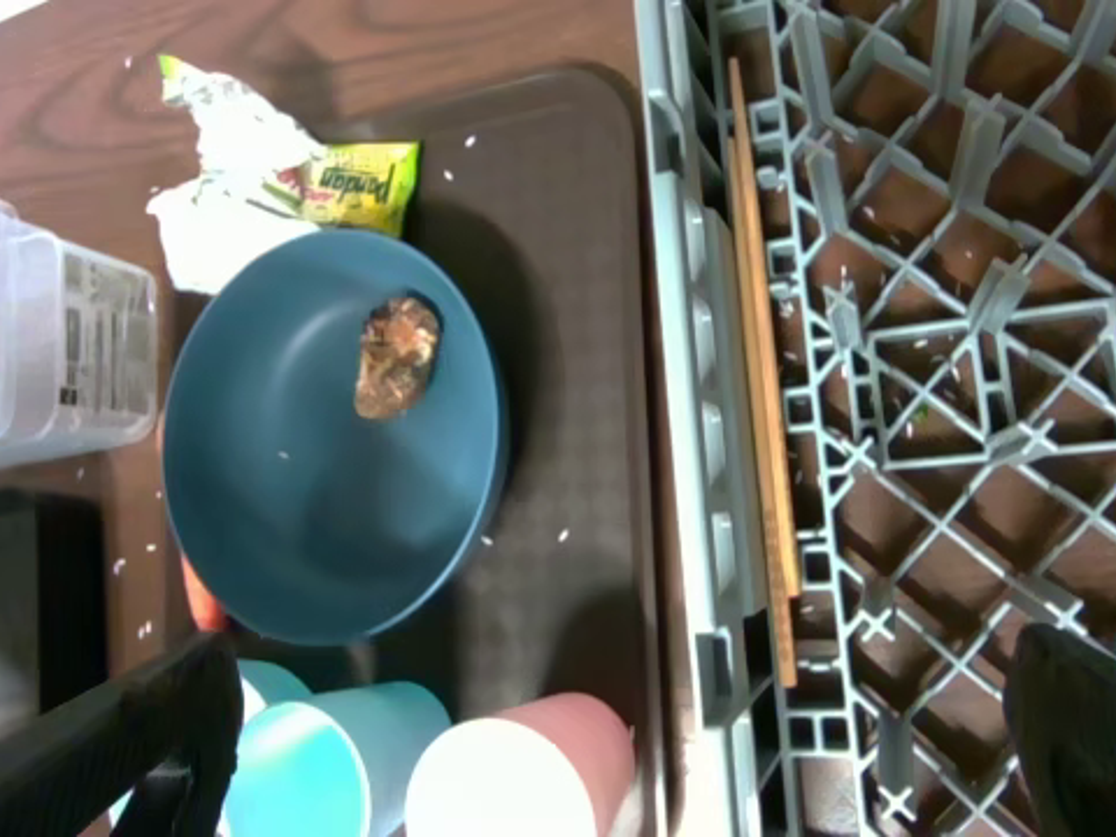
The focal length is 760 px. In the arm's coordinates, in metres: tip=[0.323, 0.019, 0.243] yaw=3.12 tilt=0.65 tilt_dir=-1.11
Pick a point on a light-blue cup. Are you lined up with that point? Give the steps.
Light-blue cup: at (333, 745)
Spot straight below the gripper: (813, 573)
Offset right in the picture ≈ -0.203 m
Offset up in the picture ≈ -0.078 m
Picture right, in the arm's axes = (cos(yaw), sin(yaw)) = (cos(3.12), sin(3.12)) = (-1.000, 0.022)
Picture up, in the arm's axes = (-sin(yaw), cos(yaw)) = (-0.022, -1.000)
Move = offset right · picture right + offset up · picture up = -0.203 · (-1.000, 0.022) + (-0.078) · (-0.022, -1.000) = (0.205, 0.074) m
New position = tip + move = (0.323, 0.019) + (0.205, 0.074) = (0.528, 0.093) m
Distance to move = √(0.205² + 0.074²) = 0.218 m
Lined up (within 0.02 m)? 0.218 ≥ 0.02, so no
